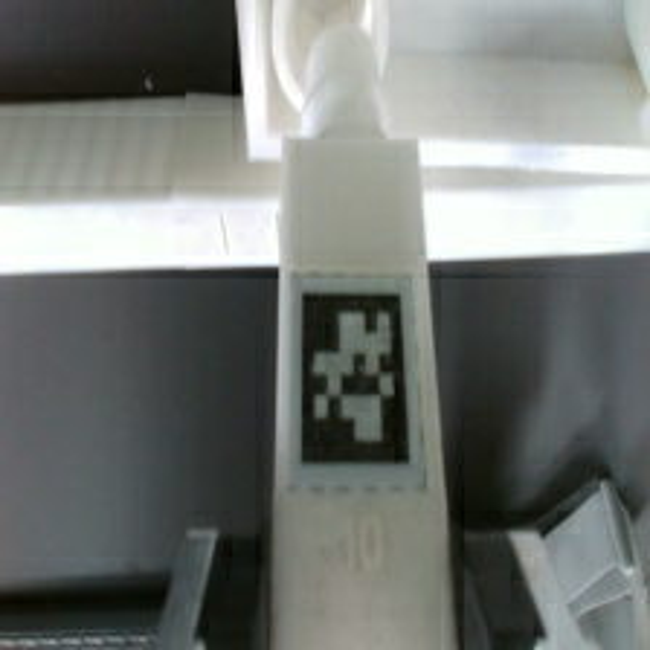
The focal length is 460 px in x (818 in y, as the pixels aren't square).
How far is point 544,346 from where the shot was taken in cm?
25.7

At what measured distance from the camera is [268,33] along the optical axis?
0.429 ft

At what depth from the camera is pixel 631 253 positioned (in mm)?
221

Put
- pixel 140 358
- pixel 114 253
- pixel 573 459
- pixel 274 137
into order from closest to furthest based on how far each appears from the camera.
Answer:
pixel 274 137
pixel 114 253
pixel 140 358
pixel 573 459

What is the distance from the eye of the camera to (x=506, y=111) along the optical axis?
6.24 inches

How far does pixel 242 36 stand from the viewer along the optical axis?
13.0 cm

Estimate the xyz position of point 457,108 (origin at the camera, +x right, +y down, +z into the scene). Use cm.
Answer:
(4.4, -4.1, 15.9)

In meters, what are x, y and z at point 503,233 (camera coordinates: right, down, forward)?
(0.063, -0.018, 0.166)

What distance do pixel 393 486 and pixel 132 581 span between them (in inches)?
16.35

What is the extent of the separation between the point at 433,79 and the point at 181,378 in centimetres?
17.5

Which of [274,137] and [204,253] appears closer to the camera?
[274,137]

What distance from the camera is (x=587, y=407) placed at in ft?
0.950

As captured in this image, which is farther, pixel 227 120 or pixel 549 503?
pixel 549 503

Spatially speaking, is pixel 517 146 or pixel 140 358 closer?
pixel 517 146

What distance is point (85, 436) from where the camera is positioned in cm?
29.7

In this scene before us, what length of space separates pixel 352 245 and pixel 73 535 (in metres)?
0.371

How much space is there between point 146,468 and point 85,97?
0.183m

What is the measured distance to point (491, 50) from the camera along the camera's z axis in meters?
0.162

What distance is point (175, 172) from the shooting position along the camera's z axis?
162mm

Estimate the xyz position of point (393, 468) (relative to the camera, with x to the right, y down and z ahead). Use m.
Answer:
(0.011, 0.014, 0.077)

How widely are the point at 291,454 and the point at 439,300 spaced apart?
0.172m

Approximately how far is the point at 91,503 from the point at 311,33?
0.299 m

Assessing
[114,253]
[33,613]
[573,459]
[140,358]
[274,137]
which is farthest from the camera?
[33,613]
